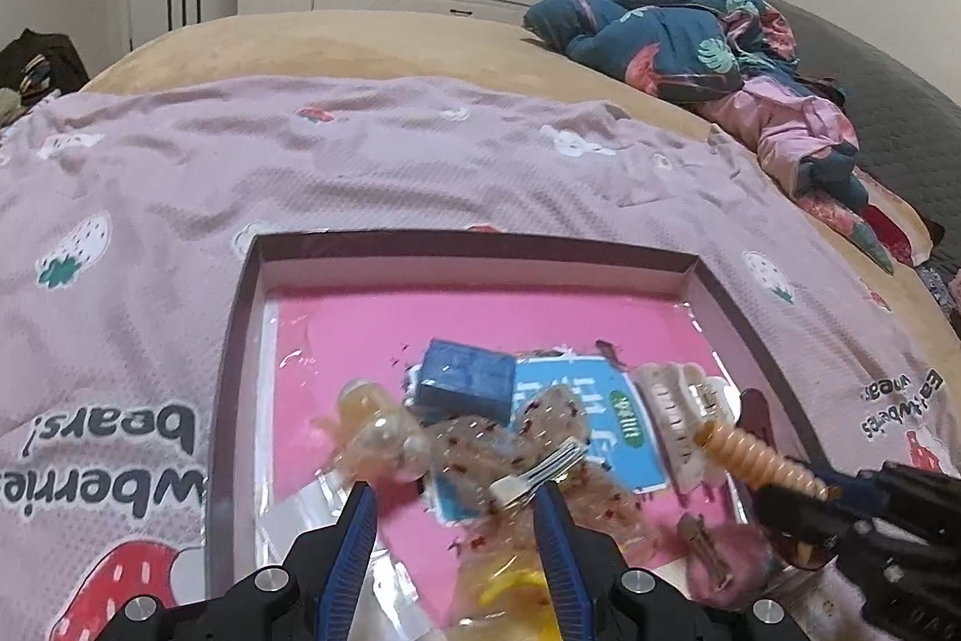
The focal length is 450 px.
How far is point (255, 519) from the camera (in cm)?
16.5
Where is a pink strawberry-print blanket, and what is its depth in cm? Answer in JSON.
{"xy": [87, 330], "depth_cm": 18.9}
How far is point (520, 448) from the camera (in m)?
0.180
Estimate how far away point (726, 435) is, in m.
0.153
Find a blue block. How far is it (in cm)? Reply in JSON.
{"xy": [469, 378], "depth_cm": 19.6}
